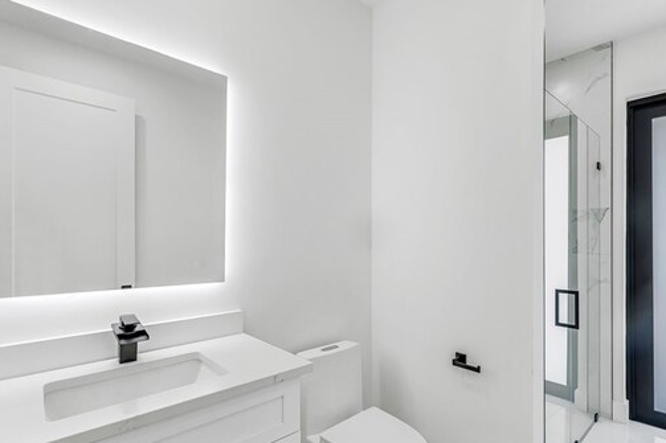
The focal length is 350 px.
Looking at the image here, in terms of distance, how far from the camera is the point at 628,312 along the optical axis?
5.97ft

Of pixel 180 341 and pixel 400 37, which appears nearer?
pixel 180 341

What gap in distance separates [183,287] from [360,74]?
1533 mm

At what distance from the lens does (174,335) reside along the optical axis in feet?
4.59

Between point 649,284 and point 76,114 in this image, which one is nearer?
point 76,114

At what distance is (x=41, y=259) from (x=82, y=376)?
401 mm

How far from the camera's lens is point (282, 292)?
1730mm

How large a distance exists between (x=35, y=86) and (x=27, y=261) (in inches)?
21.9

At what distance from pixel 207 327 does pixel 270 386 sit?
20.6 inches

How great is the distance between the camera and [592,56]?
174 centimetres

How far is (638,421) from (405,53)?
254cm

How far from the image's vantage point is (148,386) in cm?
123

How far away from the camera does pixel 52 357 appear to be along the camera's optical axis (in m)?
1.18

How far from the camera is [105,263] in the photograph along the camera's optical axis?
4.35 feet

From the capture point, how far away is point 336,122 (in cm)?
199

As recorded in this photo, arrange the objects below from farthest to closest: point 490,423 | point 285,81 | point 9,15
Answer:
1. point 285,81
2. point 490,423
3. point 9,15

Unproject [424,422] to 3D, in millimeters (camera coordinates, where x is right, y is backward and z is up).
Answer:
(499, -1779, -1090)

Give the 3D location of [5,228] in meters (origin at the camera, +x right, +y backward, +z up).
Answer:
(-0.99, -1.18, -0.03)

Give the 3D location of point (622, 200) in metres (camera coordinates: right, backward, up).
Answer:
(1.64, -1.81, 0.12)

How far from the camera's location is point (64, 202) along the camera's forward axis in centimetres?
126

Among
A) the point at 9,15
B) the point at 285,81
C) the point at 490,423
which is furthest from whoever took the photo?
the point at 285,81

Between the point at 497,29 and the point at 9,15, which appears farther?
the point at 497,29

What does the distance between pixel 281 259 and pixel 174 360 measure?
2.06ft
